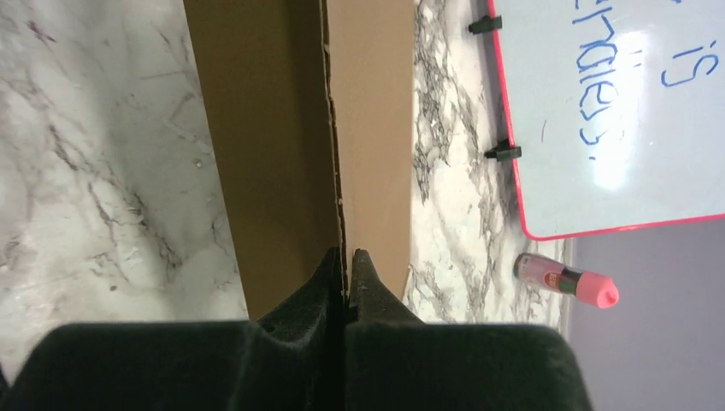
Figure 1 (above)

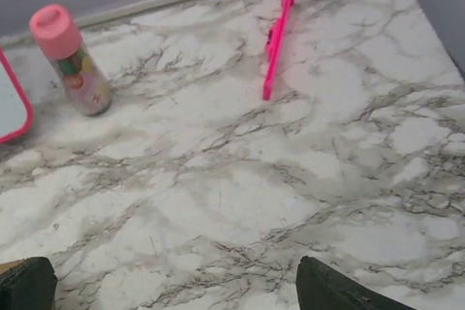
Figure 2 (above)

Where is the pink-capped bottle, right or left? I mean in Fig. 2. left
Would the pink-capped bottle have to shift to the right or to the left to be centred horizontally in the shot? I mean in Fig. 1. left
